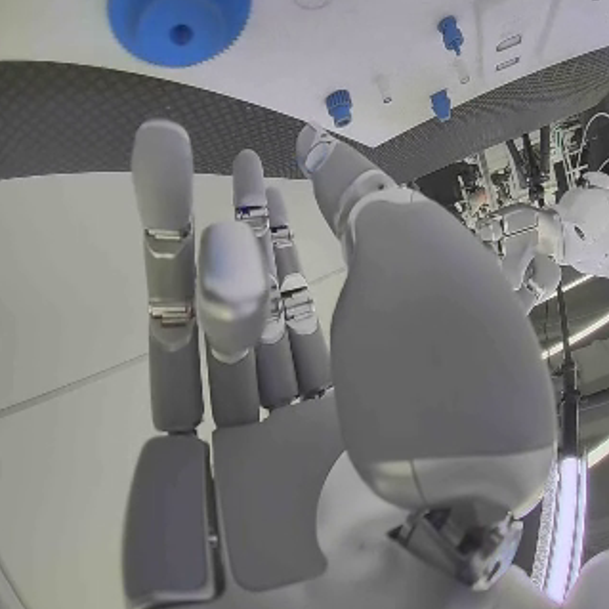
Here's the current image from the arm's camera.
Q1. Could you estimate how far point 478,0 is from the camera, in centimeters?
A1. approx. 8.7 centimeters

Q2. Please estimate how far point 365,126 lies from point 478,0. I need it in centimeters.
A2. approx. 17.6 centimeters

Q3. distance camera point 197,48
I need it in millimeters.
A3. approx. 86 millimeters

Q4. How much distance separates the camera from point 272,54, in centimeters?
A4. approx. 12.4 centimeters

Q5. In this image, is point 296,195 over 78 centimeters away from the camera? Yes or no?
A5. yes

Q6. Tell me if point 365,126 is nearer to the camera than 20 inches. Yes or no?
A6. yes

